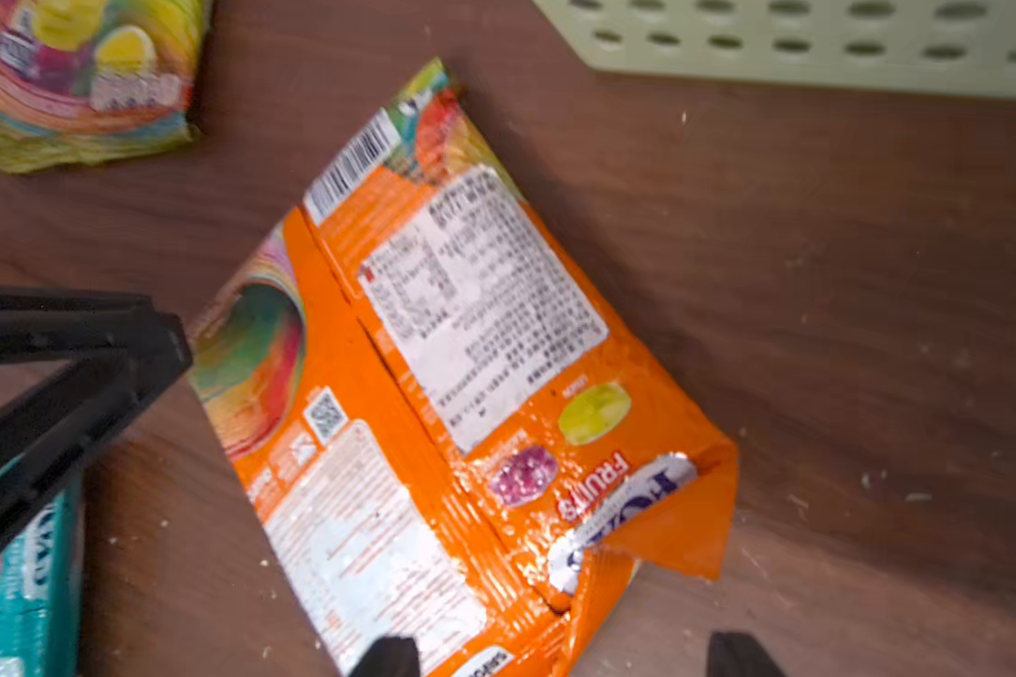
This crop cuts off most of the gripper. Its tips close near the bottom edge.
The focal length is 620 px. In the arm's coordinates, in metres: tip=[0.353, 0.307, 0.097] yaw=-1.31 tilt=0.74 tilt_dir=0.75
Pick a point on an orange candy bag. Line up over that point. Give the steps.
Orange candy bag: at (447, 379)
Spot straight below the gripper: (639, 579)
Gap right in the picture ≈ -0.051 m
Gap up in the picture ≈ 0.049 m
Picture right, in the arm's axes = (cos(yaw), sin(yaw)) = (cos(-1.31), sin(-1.31)) = (0.258, -0.966)
Picture up, in the arm's axes = (-sin(yaw), cos(yaw)) = (0.966, 0.258)
Move = gap right × picture right + gap up × picture up = -0.051 × (0.258, -0.966) + 0.049 × (0.966, 0.258) = (0.034, 0.062) m
Target = tip + move = (0.353, 0.307) + (0.034, 0.062) = (0.387, 0.369) m
Length of the move = √(0.034² + 0.062²) = 0.071 m
Lined up before moving (within 0.02 m)? 0.071 ≥ 0.02, so no
